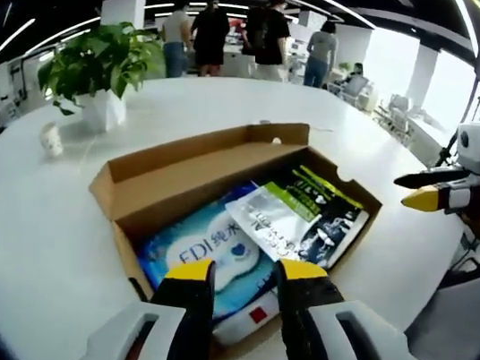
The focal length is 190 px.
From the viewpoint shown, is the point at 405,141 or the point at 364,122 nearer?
the point at 364,122

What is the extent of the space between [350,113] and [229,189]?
34.60 inches

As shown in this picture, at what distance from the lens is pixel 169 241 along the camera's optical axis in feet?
0.638

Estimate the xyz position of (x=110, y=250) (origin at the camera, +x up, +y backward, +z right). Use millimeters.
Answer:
(-98, -206, -181)

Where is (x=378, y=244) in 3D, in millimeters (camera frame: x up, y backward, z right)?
(-116, -258, 244)

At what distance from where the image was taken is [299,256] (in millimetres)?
169

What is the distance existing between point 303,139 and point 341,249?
187mm

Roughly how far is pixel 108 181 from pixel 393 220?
52.5 cm

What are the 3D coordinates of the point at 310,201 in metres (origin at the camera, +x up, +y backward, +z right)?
(-0.028, -0.226, 0.089)

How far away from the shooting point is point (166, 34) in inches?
73.60

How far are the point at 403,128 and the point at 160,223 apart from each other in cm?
406.1

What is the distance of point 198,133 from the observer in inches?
17.69

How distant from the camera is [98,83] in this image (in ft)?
1.024

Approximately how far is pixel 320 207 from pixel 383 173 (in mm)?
372

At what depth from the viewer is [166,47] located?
79.15 inches

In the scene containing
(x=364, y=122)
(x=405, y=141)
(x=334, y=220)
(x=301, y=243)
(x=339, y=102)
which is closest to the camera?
(x=301, y=243)

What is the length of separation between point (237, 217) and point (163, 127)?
0.378m

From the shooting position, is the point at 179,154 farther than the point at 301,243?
Yes

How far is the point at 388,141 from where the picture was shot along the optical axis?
62.9cm

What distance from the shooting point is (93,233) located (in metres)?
0.217

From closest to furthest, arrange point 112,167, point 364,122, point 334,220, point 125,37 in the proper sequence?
point 334,220, point 112,167, point 125,37, point 364,122

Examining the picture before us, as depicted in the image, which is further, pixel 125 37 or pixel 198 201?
pixel 125 37

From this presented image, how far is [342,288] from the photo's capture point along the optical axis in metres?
0.204
